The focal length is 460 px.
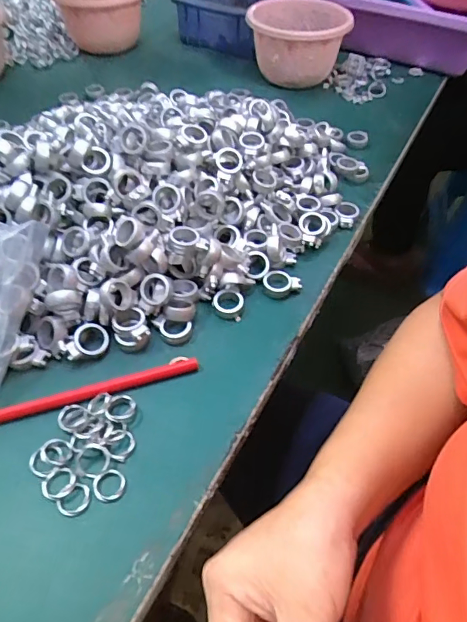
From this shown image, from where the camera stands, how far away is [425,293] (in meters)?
1.34

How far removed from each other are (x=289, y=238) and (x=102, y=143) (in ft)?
0.64

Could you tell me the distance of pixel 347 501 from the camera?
25.0 centimetres

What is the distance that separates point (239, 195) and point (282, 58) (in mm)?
290

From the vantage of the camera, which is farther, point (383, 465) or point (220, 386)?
point (220, 386)

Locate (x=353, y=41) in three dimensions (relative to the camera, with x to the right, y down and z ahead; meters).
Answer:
(0.176, -0.394, 0.651)

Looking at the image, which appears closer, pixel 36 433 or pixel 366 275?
pixel 36 433

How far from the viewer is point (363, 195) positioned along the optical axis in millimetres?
497

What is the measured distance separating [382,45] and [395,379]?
0.55 metres

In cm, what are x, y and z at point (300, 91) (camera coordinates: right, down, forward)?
(9.6, -31.4, 64.0)

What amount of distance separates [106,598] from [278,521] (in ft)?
0.36

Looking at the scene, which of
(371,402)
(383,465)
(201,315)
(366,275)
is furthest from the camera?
(366,275)

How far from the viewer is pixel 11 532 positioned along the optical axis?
0.29 m

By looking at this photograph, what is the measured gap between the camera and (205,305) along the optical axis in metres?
0.40

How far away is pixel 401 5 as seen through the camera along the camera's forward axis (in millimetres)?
577

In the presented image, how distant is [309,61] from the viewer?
23.68 inches

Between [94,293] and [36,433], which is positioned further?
[94,293]

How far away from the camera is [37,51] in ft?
2.43

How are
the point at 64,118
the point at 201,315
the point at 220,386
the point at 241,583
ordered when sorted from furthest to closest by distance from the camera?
the point at 64,118, the point at 201,315, the point at 220,386, the point at 241,583

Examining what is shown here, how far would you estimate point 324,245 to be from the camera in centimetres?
44.7

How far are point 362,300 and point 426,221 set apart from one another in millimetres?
281

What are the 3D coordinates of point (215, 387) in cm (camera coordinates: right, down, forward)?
(-1.4, 5.8, 35.1)

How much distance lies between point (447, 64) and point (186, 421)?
0.61m
